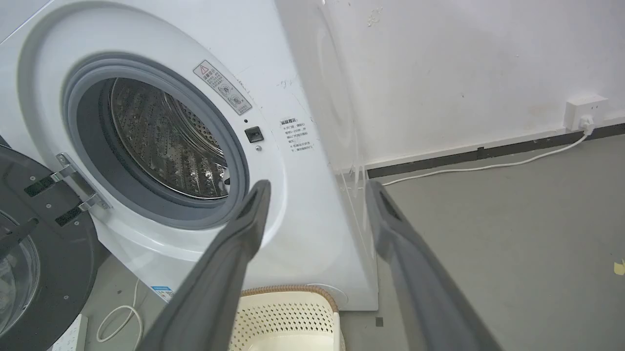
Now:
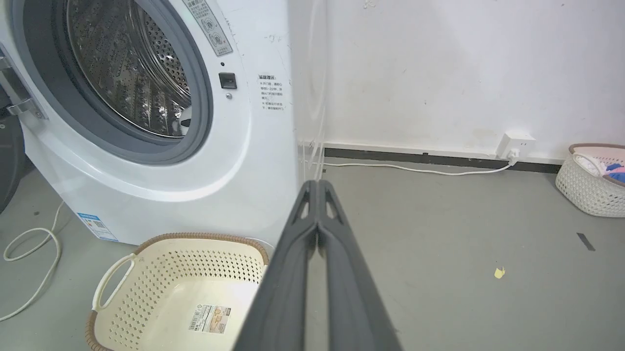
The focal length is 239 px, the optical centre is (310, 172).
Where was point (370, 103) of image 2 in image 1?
[402, 113]
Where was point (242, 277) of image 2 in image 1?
[314, 327]
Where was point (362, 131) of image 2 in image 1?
[401, 143]
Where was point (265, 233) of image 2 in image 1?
[326, 275]
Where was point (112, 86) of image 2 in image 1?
[162, 164]
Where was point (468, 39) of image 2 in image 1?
[489, 18]
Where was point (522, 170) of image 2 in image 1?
[604, 137]
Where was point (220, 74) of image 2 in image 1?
[246, 130]
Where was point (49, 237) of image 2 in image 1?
[131, 313]
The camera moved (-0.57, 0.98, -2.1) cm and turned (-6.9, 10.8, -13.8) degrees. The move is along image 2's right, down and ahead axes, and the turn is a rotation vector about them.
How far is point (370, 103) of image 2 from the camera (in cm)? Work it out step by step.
In image 1: (402, 113)
Lens distortion: small
With the camera's turn undone = (402, 113) rotated by (6.9, -10.8, 13.8) degrees = (370, 104)
Parallax in y = 104 - 103 = 1 px, too small to triangulate
Depth ≈ 83.1 cm
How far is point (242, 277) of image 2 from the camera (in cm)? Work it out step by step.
In image 1: (314, 327)
Lens distortion: small
With the camera's turn undone = (314, 327) rotated by (6.9, -10.8, 13.8) degrees = (238, 284)
Parallax in y = 284 - 277 = 7 px, too small to triangulate
Depth ≈ 56.9 cm
